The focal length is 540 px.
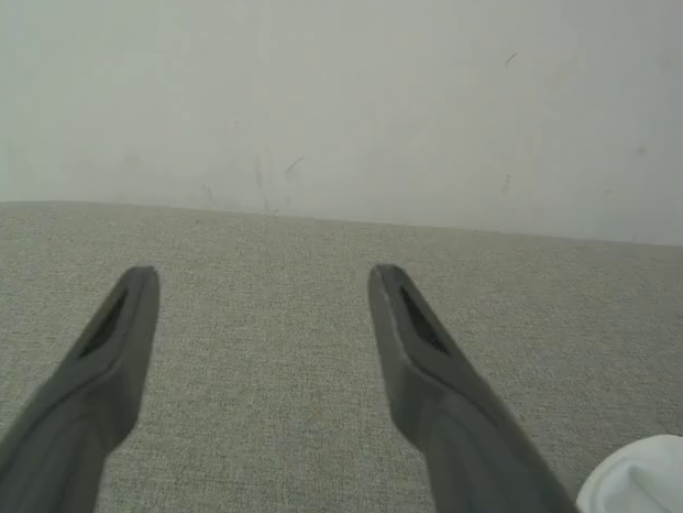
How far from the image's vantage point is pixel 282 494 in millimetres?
224

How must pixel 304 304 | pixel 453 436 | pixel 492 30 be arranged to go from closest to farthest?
1. pixel 453 436
2. pixel 304 304
3. pixel 492 30

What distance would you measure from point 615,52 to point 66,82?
529 mm

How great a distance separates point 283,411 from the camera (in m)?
0.258

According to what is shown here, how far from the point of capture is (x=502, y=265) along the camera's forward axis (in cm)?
38.0

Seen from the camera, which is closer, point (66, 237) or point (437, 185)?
point (66, 237)

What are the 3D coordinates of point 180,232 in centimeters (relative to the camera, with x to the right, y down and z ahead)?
(-12.0, -1.7, 39.5)

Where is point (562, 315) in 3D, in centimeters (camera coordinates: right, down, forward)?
(12.8, 3.4, 33.4)

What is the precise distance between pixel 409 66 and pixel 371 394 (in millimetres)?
345

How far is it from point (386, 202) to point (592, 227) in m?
0.219

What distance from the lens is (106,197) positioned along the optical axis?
58.0 cm

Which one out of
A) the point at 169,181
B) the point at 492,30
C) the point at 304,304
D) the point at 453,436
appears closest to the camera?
the point at 453,436

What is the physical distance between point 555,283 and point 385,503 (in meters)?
0.200

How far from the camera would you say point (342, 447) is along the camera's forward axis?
0.802 ft

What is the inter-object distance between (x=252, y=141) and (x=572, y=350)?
0.363m

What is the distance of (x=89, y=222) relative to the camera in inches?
15.44

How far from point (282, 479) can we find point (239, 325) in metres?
0.098

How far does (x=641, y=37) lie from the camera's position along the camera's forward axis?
49.4cm

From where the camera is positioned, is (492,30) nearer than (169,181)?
Yes

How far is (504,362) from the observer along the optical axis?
0.294m

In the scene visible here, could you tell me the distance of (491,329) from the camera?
0.318 meters

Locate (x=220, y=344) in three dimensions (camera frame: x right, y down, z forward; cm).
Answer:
(-6.6, 4.7, 29.2)
